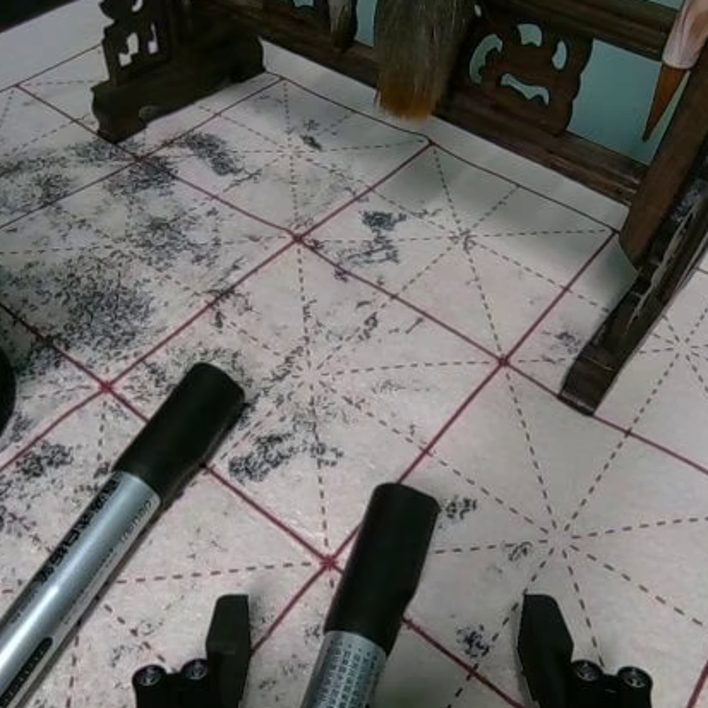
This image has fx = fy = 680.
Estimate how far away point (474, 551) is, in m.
0.202
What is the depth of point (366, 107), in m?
0.351
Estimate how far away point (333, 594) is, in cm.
19.2
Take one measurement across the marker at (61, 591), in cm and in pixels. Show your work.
Actual size ≈ 1.6 cm
Edges: (36, 573), (84, 609)
Size in the image = √((84 - 36)² + (609 - 573)²) = 60 px
